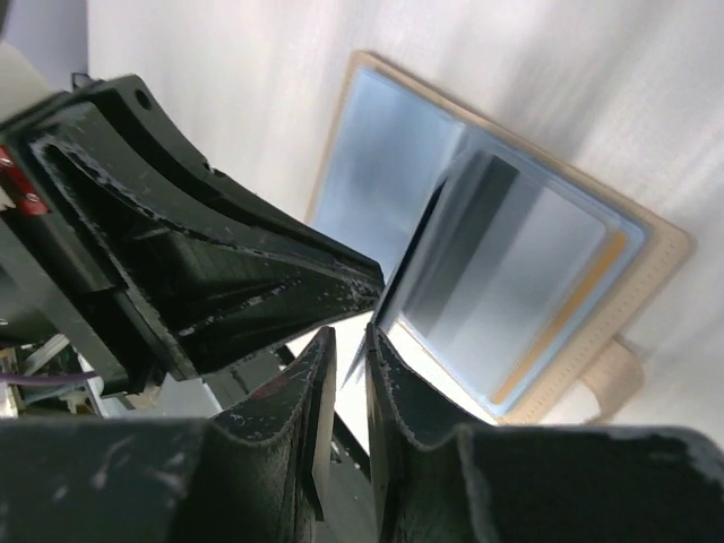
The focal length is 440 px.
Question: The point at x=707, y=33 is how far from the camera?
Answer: approximately 0.12 m

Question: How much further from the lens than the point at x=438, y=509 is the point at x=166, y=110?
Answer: approximately 0.33 m

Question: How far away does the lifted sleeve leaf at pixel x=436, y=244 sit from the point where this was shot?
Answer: approximately 0.19 m

